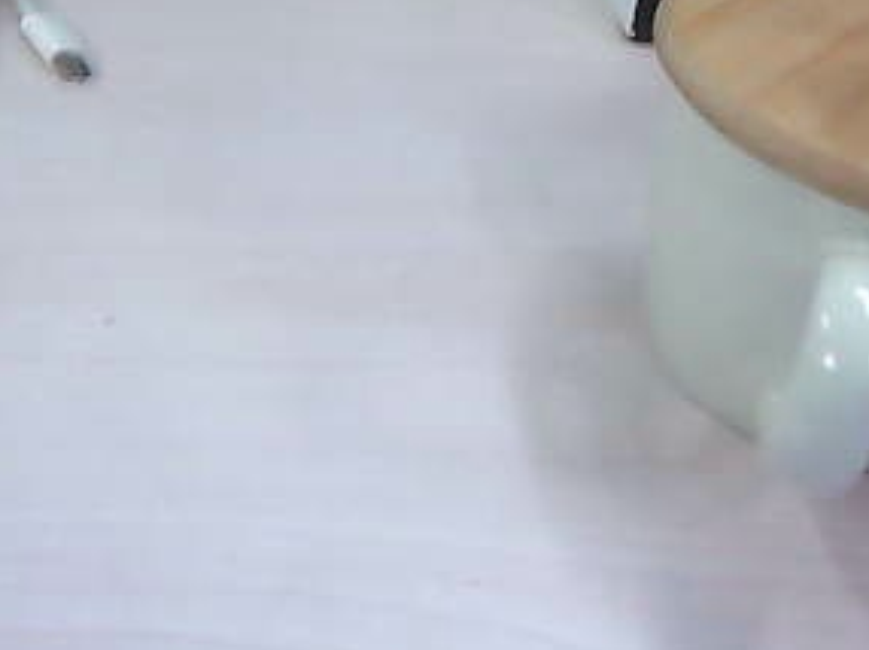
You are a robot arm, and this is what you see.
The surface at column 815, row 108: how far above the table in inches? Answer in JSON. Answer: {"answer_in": 3.2}
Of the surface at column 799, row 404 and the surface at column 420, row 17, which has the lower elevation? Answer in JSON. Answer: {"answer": "surface at column 420, row 17"}
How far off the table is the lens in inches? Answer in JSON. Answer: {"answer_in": 8.5}
